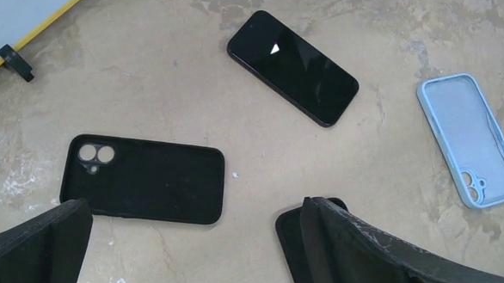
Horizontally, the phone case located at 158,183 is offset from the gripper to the left.
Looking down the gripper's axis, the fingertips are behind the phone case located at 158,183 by 13.1 cm.
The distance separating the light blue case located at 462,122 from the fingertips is 40.4 cm.
